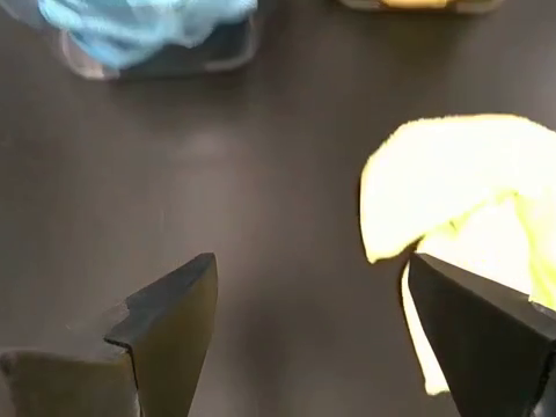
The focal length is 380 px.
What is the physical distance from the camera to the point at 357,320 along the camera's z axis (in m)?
0.237

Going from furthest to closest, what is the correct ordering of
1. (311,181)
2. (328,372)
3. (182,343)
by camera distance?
(311,181) → (328,372) → (182,343)

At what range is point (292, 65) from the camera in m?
0.285

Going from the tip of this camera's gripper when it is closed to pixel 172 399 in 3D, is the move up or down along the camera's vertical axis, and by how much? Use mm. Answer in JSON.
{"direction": "down", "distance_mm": 18}

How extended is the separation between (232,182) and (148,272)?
0.263 ft

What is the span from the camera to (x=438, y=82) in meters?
0.286

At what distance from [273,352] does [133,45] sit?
0.677ft

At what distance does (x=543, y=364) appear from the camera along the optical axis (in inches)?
2.31

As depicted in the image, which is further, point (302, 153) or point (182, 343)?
point (302, 153)

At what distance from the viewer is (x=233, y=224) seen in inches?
9.87

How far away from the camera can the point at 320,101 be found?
10.93 inches

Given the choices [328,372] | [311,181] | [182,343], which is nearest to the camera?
[182,343]

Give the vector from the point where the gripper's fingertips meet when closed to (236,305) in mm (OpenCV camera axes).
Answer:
(-37, 41, 128)

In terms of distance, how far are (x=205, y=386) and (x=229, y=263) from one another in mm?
75

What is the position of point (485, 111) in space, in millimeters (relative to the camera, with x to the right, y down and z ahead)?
(157, -73, 281)

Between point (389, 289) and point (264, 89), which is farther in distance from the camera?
point (264, 89)

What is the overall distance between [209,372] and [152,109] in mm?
182

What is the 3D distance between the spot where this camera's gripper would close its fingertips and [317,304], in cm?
13.7

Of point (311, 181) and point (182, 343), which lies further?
point (311, 181)

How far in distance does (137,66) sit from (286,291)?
19.5cm

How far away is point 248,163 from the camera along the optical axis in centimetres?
26.2

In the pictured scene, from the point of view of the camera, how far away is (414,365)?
231 millimetres

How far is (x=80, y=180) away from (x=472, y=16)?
0.326 metres

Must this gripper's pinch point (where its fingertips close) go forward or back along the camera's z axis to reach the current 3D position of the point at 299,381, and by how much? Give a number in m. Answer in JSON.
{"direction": "forward", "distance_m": 0.117}

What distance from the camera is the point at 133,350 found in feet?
0.198

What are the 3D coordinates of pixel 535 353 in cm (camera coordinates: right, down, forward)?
(4.2, 2.4, 6.0)

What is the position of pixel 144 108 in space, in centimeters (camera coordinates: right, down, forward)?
(-9.6, -7.2, 27.0)
